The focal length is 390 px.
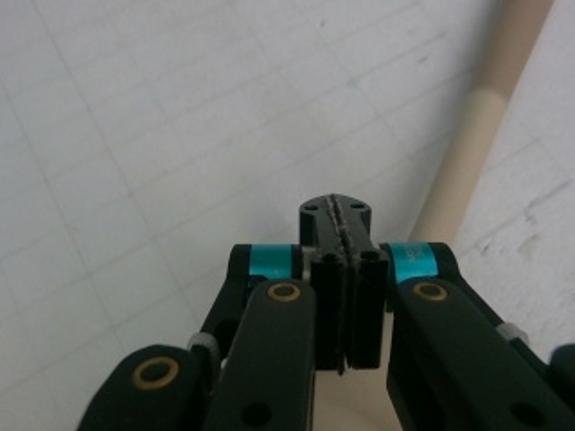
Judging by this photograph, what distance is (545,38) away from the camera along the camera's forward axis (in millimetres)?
166

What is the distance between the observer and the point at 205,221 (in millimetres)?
136

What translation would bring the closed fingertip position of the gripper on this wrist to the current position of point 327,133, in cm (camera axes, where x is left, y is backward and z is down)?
(-0.6, -3.6, -3.7)

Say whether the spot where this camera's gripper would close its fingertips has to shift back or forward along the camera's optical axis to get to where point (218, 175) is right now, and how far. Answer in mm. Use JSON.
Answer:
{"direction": "forward", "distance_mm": 29}

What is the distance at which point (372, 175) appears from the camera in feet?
0.471

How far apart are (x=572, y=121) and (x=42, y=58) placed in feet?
0.696

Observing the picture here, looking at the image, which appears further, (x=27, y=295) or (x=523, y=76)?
(x=523, y=76)

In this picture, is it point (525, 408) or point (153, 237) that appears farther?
point (153, 237)

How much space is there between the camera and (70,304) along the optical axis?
4.97 inches

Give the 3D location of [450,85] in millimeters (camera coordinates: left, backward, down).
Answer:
(-66, -157, -53)

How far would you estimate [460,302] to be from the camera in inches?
2.62

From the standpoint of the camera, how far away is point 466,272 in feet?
0.438

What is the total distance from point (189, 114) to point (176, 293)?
2.65 inches

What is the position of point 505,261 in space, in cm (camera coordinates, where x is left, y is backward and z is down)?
(-7.6, -13.5, 1.6)

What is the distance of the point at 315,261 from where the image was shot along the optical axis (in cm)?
7.7

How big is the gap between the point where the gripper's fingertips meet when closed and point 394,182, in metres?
0.046

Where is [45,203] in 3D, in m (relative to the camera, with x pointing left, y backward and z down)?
(0.084, -0.136, -0.004)

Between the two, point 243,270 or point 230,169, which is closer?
point 243,270

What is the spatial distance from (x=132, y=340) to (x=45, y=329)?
0.091 feet

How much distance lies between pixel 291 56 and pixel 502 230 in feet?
0.343

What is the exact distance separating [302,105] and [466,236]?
7.7 cm

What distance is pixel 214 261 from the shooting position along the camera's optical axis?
0.132 meters

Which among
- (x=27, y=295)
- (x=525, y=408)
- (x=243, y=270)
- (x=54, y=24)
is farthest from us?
(x=54, y=24)

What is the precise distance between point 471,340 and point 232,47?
0.466 feet

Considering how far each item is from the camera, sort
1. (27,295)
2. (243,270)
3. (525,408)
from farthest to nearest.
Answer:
1. (27,295)
2. (243,270)
3. (525,408)

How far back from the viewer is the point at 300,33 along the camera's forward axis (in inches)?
6.37

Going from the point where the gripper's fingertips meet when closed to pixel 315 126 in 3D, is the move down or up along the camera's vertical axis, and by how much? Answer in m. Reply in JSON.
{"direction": "up", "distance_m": 0.040}
